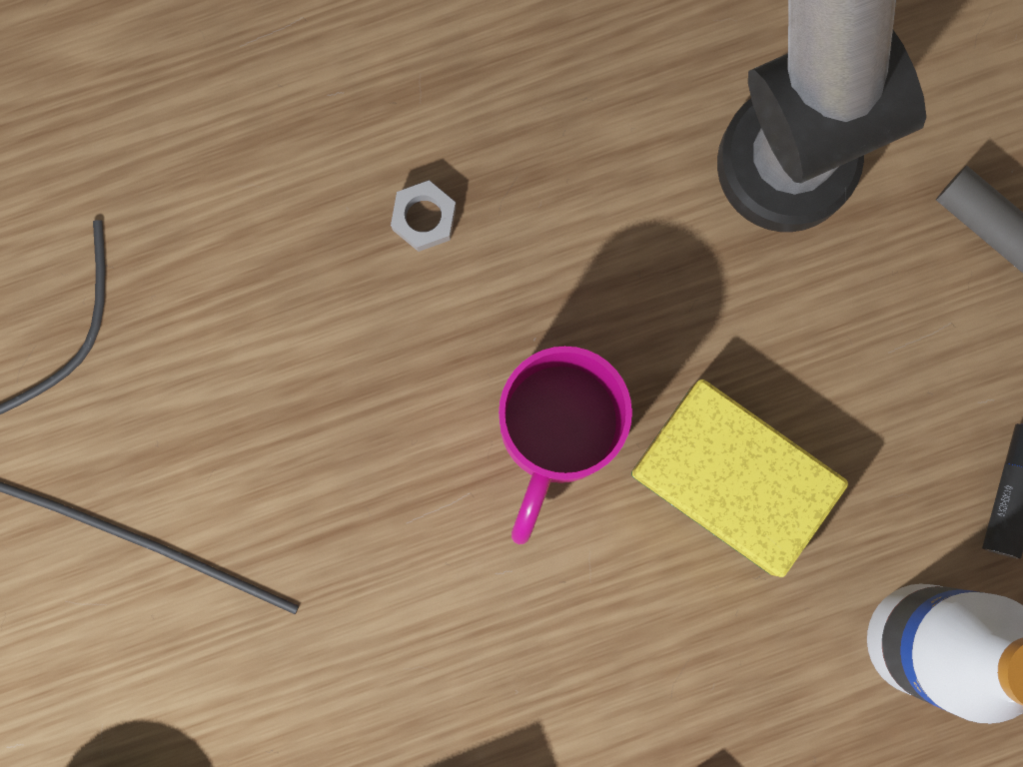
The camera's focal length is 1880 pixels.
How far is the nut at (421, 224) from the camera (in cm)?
102.1
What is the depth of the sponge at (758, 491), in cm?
98.1
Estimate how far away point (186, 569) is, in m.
1.016
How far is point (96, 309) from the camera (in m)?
1.021
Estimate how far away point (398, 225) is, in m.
1.013
